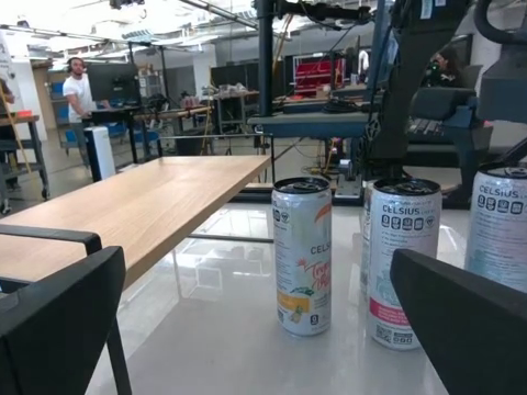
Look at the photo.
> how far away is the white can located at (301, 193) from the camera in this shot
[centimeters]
32.6 centimeters
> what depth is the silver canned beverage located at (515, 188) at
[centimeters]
28.0 centimeters
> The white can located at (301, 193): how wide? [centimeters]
5.5 centimeters
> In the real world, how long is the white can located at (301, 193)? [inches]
6.5 inches
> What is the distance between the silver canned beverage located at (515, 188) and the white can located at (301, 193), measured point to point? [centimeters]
16.8 centimeters
